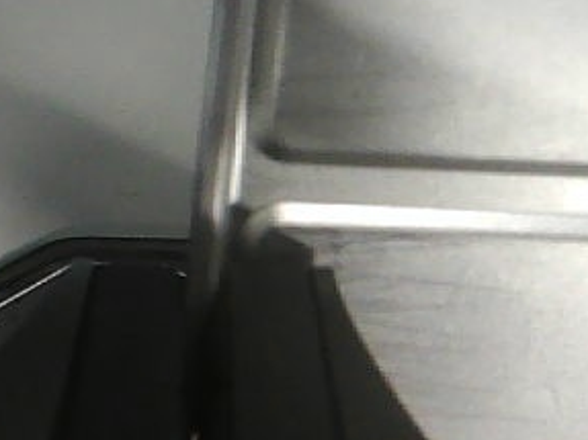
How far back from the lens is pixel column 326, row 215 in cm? Around 14.1 cm.
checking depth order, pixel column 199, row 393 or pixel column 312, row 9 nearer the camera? Pixel column 199, row 393.
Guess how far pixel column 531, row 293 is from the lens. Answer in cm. Around 15.4 cm.
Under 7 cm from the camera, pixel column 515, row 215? Nope.
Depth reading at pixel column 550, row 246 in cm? Around 15.2 cm.
